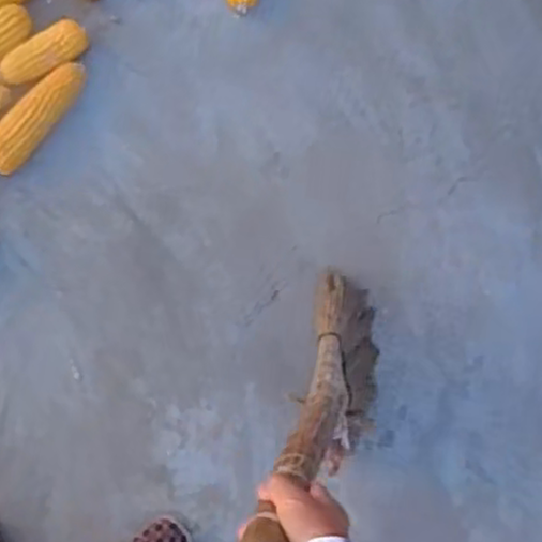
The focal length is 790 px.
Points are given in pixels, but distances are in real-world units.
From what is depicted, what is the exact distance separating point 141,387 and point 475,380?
0.51 meters

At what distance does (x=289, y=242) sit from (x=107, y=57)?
0.41 meters

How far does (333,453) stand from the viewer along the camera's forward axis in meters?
1.03

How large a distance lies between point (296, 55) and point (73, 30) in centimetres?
35.0

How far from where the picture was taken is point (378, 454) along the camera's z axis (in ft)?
4.00

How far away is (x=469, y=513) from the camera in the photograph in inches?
50.05

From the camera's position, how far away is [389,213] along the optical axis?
1267mm

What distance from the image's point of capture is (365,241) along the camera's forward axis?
1254mm

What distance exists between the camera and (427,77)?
4.203 feet

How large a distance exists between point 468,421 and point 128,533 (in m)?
0.55

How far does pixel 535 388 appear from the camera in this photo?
4.231 feet

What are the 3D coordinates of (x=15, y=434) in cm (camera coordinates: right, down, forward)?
(-38.4, 24.5, 114.7)

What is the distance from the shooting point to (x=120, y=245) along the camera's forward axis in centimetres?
119.6

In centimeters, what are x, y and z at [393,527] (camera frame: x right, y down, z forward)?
(18.0, 38.9, 124.1)

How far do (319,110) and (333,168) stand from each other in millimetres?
95

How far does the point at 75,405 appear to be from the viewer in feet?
3.83

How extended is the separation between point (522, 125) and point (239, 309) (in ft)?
1.76

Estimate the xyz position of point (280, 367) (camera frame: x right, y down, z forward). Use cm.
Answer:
(0.9, 14.6, 120.8)
